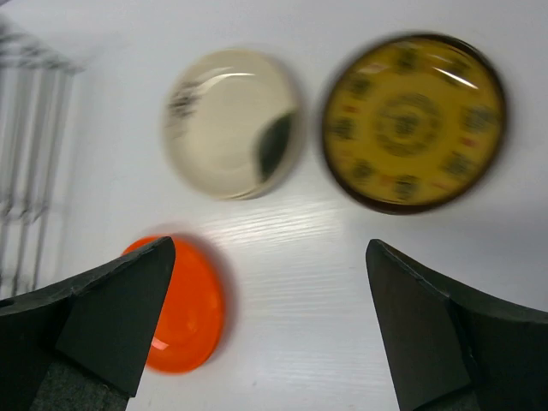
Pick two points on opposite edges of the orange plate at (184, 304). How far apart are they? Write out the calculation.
Physical size ≈ 13.3 cm
Opposite edges: (179, 372), (202, 254)
Size in pixels = √((202 − 179)² + (372 − 254)²) = 120 px
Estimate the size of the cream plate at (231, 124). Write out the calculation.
Physical size ≈ 15.7 cm
Opposite edges: (223, 198), (244, 50)
Size in pixels = √((244 − 223)² + (198 − 50)²) = 149 px
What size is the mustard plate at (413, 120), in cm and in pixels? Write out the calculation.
Physical size ≈ 14.8 cm
Opposite edges: (382, 43), (445, 203)
Size in pixels = √((445 − 382)² + (203 − 43)²) = 172 px
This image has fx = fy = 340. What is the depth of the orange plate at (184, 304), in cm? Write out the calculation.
Distance from the camera = focal length × physical size ÷ size in pixels = 340 × 13.3 ÷ 120 = 37.7 cm
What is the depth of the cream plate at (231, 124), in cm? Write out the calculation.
Distance from the camera = focal length × physical size ÷ size in pixels = 340 × 15.7 ÷ 149 = 35.8 cm
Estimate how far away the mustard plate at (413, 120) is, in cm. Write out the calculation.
Distance from the camera = focal length × physical size ÷ size in pixels = 340 × 14.8 ÷ 172 = 29.3 cm
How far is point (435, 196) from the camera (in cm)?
27.6
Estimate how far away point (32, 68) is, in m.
0.477
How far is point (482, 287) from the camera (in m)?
0.270
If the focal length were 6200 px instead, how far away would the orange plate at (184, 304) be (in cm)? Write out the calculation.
Distance from the camera = focal length × physical size ÷ size in pixels = 6200 × 13.3 ÷ 120 = 687.2 cm
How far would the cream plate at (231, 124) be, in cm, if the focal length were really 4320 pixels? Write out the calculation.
Distance from the camera = focal length × physical size ÷ size in pixels = 4320 × 15.7 ÷ 149 = 455.2 cm
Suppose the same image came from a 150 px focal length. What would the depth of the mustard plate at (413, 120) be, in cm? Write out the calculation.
Distance from the camera = focal length × physical size ÷ size in pixels = 150 × 14.8 ÷ 172 = 12.9 cm
